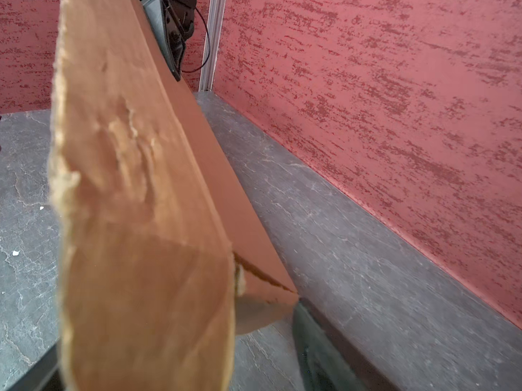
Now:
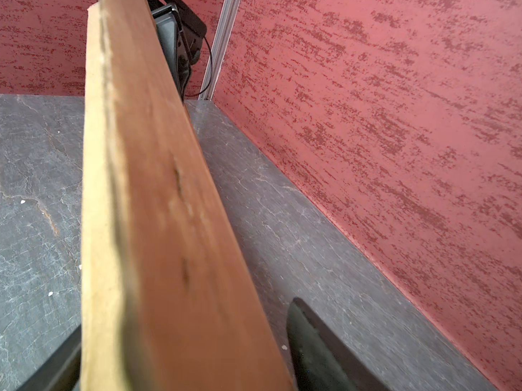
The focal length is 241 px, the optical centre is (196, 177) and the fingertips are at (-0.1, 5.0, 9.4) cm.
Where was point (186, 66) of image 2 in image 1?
[179, 41]
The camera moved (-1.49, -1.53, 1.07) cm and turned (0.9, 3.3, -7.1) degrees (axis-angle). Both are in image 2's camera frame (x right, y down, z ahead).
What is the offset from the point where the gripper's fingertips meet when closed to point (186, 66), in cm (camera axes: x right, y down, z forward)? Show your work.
Same point in image 1: (179, 41)
Lens distortion: small, but non-square pixels can throw off triangulation
Depth by eye ≈ 28.1 cm
Right of the camera ≈ -1.2 cm
Down from the camera ≈ -12.1 cm
From the fingertips = (right, down, depth) - fingertips = (-1.2, -12.1, 28.1) - (-0.1, 5.0, 9.4) = (-1.1, -17.1, 18.7) cm
Between the fingers? no
